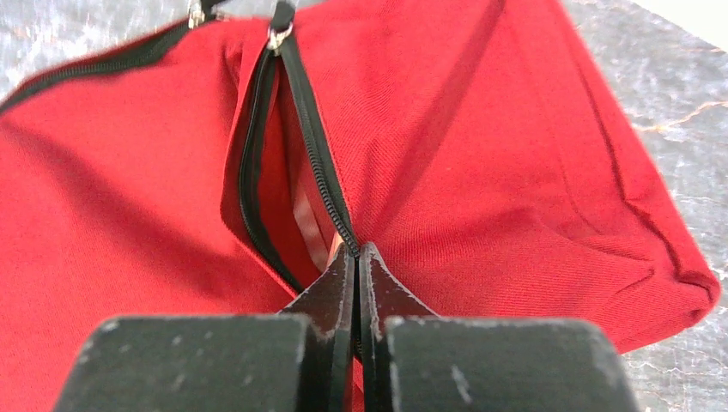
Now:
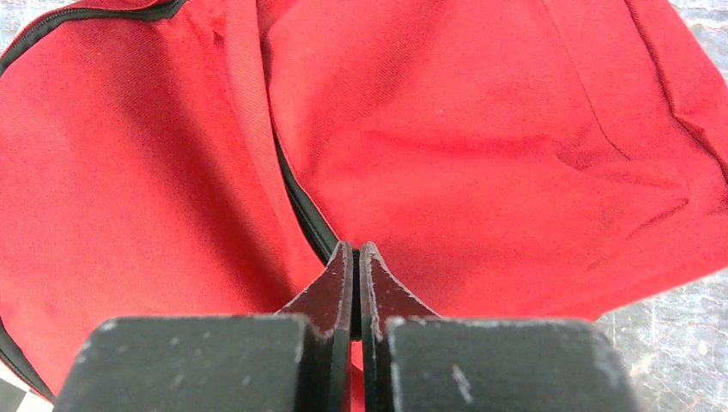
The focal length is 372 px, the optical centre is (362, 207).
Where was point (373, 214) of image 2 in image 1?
hidden
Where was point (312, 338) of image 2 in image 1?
on the gripper
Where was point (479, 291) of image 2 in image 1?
hidden
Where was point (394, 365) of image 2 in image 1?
on the gripper
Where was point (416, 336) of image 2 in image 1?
on the gripper
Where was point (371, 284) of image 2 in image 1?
on the gripper
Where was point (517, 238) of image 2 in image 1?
[486, 288]
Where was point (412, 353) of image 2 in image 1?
on the gripper
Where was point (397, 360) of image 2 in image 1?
on the gripper
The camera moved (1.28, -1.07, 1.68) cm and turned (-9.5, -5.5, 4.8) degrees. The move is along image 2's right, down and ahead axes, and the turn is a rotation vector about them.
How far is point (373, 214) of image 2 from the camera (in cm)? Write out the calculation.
Same point in image 1: hidden, so can't triangulate
Depth by eye ≈ 18.6 cm
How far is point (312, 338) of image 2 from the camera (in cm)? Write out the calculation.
Same point in image 1: it moves with the camera, so can't triangulate
Depth by eye ≈ 3.9 cm
